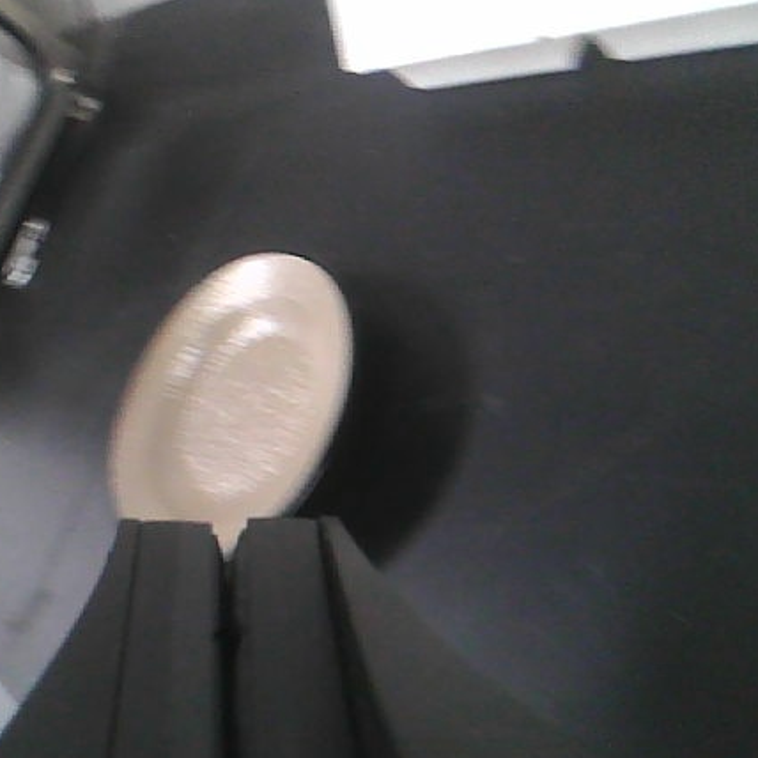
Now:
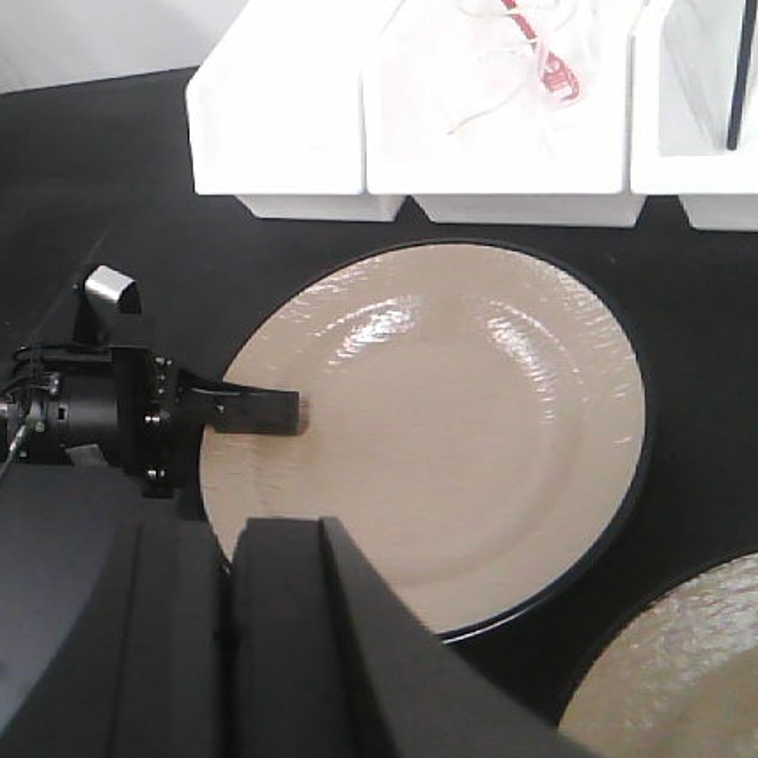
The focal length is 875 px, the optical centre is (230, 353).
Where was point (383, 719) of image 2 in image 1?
on the gripper
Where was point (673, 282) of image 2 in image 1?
out of view
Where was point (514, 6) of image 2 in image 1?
out of view
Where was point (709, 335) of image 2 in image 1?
out of view
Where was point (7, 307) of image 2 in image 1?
[174, 222]
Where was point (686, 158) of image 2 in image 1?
out of view
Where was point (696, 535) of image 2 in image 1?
out of view
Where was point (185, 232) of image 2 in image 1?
[342, 118]
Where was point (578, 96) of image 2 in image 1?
out of view
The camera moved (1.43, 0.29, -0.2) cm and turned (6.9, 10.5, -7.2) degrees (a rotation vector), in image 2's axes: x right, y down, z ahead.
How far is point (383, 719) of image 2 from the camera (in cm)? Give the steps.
In image 1: it moves with the camera, so can't triangulate
Estimated depth ≈ 7.4 cm
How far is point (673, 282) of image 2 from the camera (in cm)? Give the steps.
In image 1: out of view, so can't triangulate
Estimated depth ≈ 46.6 cm
